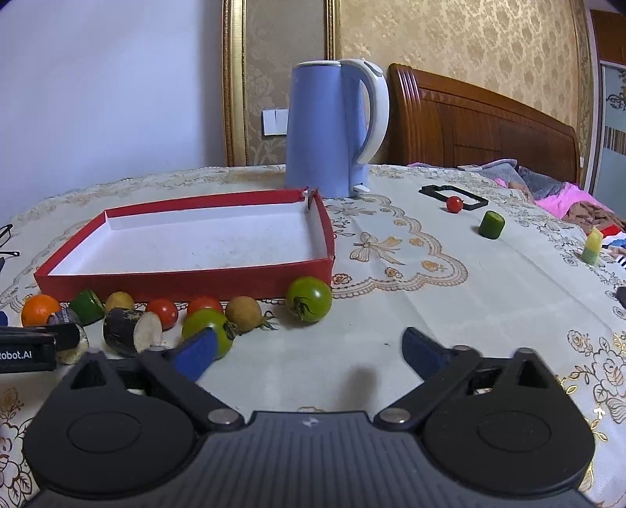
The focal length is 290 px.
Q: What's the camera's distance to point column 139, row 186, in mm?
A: 570 mm
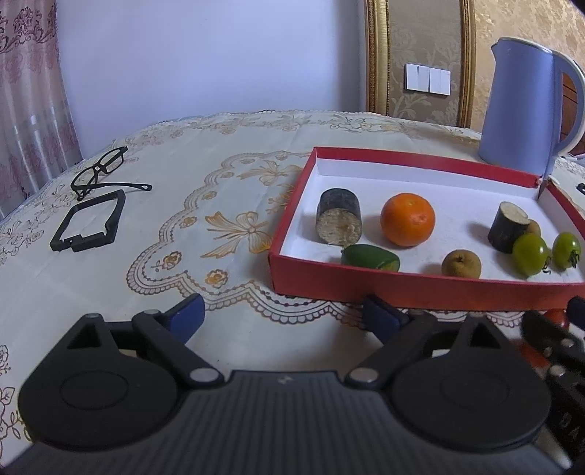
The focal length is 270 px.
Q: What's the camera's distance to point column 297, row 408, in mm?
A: 49 mm
